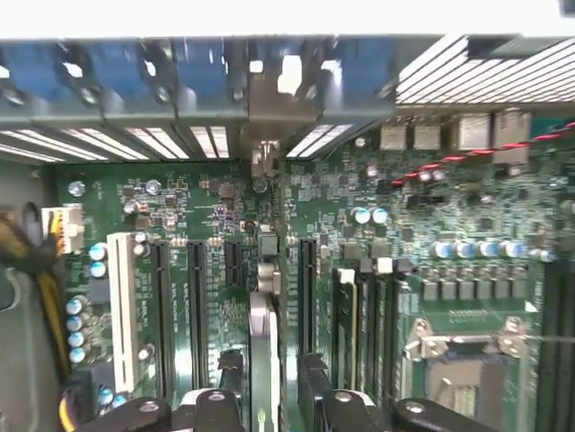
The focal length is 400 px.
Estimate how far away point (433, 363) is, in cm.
23.3
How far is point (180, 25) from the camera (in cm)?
6.9
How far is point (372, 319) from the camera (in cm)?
22.8
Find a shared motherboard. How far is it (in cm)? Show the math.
Position in the image: (382, 258)
Opposite edges: (69, 333), (545, 273)
Apparent size = √((545 - 69)² + (333 - 273)²) = 480 px
Real size ≈ 27.5 cm
Depth = focal length · real size / apparent size = 400 · 27.5 / 480 = 22.9 cm
